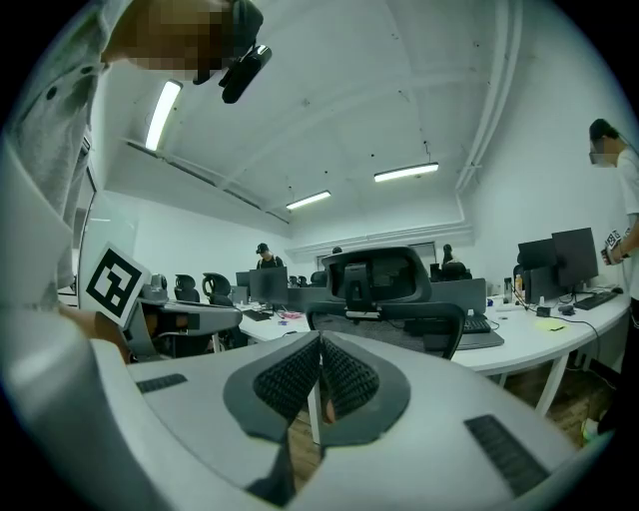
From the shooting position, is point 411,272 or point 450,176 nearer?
point 411,272

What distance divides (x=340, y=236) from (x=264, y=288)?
121.91 inches

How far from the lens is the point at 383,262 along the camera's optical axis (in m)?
0.38

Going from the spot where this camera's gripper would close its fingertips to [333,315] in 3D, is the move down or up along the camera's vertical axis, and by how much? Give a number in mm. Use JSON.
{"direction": "down", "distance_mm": 140}

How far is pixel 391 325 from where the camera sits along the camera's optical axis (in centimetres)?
35.8

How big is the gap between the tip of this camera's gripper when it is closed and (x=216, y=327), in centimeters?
12.7

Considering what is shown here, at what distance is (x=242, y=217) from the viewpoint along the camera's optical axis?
3.78 metres

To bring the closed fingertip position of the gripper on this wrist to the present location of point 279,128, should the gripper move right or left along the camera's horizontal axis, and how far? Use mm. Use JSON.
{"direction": "left", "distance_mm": 697}

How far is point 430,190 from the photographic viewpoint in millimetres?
3028

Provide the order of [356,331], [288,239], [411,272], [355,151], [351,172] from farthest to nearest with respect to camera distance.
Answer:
1. [288,239]
2. [351,172]
3. [355,151]
4. [356,331]
5. [411,272]

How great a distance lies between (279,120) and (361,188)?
2542mm

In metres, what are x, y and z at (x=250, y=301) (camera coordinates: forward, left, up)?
(1.917, 0.967, -0.641)

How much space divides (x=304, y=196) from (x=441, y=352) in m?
4.33

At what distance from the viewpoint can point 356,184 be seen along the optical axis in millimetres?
3530

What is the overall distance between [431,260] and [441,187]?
6.081 ft

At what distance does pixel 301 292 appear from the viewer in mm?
1372

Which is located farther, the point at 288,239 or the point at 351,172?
the point at 288,239

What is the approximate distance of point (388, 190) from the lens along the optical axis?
353.2 cm

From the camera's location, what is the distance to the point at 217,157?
7.998ft

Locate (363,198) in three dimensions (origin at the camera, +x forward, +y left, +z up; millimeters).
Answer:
(3881, -1183, 1564)

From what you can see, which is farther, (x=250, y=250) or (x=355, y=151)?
(x=250, y=250)

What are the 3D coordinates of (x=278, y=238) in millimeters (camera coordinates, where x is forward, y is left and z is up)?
(4749, 1370, 561)

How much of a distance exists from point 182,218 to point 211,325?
3.75m

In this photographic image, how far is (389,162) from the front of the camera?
2806 mm

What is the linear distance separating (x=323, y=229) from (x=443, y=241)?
3.28 meters

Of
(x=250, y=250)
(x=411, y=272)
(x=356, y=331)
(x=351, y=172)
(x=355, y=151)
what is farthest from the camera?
(x=250, y=250)

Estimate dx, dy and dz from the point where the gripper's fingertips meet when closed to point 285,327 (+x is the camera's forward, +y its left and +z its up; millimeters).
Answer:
(864, 238, -449)
